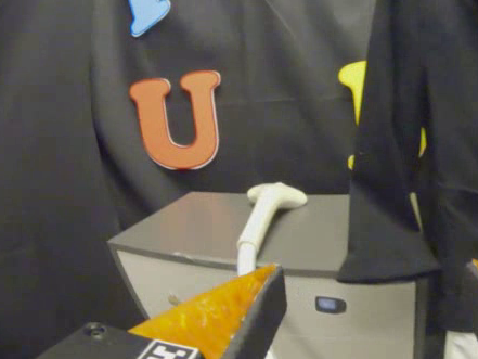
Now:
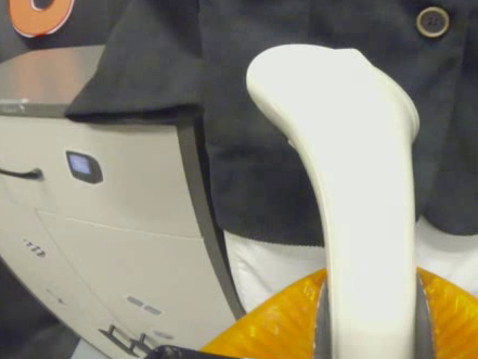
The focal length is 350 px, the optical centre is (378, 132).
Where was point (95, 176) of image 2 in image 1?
[339, 309]
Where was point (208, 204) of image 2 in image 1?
[428, 319]
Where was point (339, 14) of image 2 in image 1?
out of view
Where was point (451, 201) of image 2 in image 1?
out of view
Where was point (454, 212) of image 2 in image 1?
out of view
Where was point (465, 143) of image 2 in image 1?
out of view
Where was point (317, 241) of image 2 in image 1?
out of view
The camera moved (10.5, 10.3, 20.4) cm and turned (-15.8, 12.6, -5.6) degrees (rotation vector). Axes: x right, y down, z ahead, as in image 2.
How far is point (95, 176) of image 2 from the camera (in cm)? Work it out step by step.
In image 1: (339, 309)
Lens distortion: too large to triangulate
Depth by eye ≈ 26.4 cm
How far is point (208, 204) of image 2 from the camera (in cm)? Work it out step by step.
In image 1: (428, 319)
Lens distortion: too large to triangulate
Depth by eye ≈ 30.0 cm
